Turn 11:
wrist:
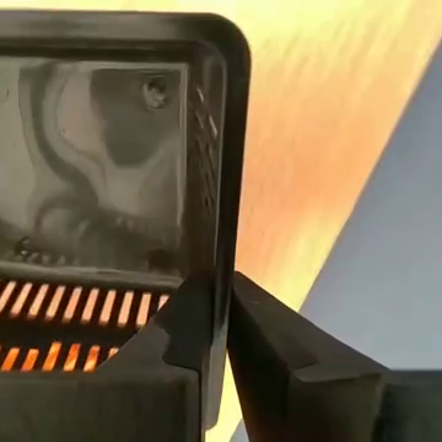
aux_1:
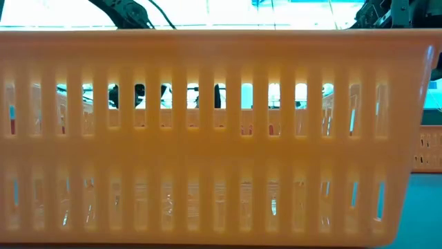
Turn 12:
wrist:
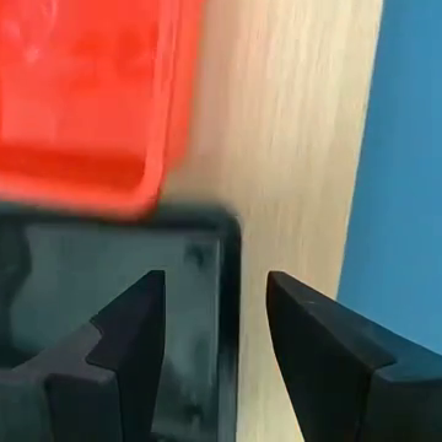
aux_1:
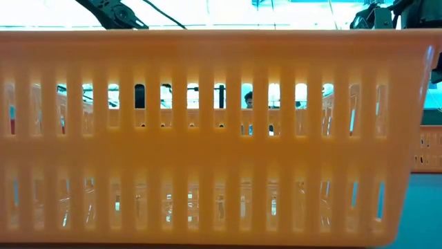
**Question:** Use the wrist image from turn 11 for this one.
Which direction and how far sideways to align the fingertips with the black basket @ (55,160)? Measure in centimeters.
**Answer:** left: 5.5

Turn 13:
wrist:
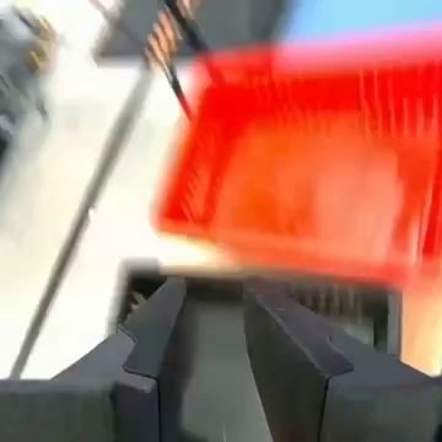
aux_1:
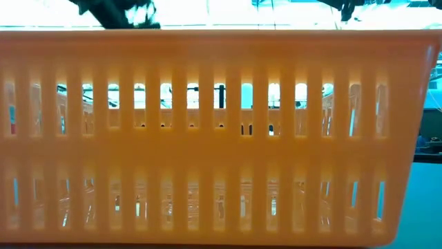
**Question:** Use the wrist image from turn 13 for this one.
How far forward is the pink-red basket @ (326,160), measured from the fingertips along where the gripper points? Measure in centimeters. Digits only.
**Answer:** 15.2

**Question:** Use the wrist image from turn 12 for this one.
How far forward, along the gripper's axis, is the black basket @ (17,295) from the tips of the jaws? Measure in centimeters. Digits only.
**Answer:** 5.7

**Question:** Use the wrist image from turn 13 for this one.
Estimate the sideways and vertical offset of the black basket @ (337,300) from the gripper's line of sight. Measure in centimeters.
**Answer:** right: 6.0, down: 3.8

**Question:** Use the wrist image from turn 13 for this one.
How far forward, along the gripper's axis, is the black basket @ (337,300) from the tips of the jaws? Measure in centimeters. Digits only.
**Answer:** 6.0

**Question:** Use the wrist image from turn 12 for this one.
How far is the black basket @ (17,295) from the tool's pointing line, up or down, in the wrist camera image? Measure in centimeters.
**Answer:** down: 3.3

